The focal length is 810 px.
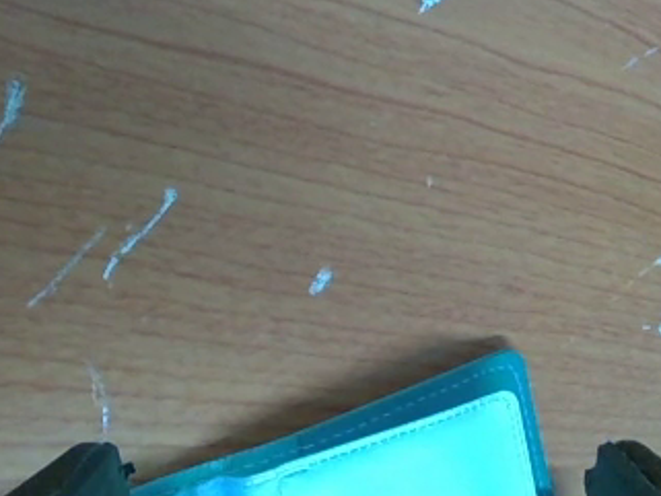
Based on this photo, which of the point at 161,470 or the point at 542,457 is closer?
the point at 161,470

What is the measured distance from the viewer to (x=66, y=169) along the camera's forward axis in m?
0.142

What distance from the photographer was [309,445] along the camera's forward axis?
6.11 inches

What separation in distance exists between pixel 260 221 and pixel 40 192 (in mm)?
41

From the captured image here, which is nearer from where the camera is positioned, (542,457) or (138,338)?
(138,338)

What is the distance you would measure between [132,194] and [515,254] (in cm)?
9.0

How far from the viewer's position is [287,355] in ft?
0.530

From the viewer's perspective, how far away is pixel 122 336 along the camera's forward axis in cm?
14.6

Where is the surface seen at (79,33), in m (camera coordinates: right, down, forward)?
(-0.045, -0.038, 0.142)

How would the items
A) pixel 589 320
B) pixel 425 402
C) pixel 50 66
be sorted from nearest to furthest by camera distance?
pixel 50 66 < pixel 425 402 < pixel 589 320

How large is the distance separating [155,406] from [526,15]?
12.3 centimetres

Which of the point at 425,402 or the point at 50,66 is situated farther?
the point at 425,402

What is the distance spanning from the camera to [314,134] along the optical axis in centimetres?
16.4

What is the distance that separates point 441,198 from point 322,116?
3.4 cm

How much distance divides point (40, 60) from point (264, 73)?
4.2 cm

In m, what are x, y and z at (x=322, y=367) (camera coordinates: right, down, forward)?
(-0.002, 0.024, 0.165)

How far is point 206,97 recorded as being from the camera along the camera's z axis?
153 millimetres

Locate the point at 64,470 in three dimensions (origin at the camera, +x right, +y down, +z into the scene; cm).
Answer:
(-2.6, 2.2, 8.2)

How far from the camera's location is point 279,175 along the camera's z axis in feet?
0.527

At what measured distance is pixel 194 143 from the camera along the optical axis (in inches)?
6.00

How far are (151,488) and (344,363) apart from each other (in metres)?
0.085

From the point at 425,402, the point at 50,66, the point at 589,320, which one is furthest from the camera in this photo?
the point at 589,320

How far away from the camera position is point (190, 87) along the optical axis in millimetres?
152
